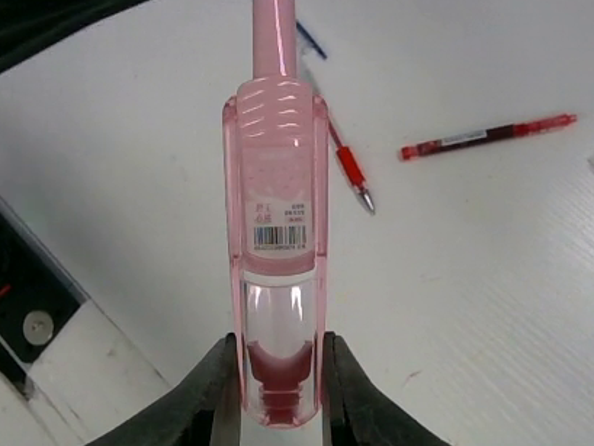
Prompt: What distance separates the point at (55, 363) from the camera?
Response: ~46.9 cm

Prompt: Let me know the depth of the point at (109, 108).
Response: ~49.2 cm

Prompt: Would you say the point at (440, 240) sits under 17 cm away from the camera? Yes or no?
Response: No

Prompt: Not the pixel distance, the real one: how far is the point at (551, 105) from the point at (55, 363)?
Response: ~42.7 cm

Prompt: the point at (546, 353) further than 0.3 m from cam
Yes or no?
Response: Yes

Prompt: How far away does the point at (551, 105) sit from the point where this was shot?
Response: ~38.9 cm

